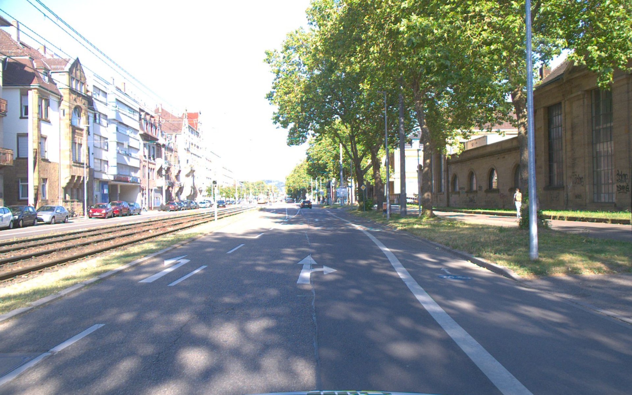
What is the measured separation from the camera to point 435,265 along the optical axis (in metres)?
13.7

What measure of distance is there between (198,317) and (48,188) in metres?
50.6

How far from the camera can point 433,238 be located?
2103 centimetres

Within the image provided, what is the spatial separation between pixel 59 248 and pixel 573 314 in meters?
17.8

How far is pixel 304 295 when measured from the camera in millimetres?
9002

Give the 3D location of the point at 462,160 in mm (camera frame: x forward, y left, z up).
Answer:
(53685, -14277, 3250)

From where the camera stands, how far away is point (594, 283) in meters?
10.1

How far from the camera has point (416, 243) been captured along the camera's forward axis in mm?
20742

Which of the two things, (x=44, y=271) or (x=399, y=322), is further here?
(x=44, y=271)

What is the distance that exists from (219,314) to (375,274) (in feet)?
17.1

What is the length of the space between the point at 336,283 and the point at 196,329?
4148 mm

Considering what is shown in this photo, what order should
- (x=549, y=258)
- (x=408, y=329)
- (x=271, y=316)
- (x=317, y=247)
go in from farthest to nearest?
(x=317, y=247), (x=549, y=258), (x=271, y=316), (x=408, y=329)

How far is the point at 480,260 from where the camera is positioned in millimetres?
13819

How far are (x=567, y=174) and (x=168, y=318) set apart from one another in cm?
3182

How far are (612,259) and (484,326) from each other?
6.32m

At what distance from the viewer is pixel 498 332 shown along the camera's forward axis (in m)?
6.64

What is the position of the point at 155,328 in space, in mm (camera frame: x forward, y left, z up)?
(6513, 2026, -1565)

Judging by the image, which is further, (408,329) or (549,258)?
(549,258)

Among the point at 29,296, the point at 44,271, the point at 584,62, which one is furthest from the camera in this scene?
the point at 584,62

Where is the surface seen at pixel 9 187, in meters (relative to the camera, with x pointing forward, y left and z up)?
(49.04, 28.79, 0.59)

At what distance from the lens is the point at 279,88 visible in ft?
146

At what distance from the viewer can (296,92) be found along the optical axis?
4520 cm

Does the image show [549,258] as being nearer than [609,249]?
Yes
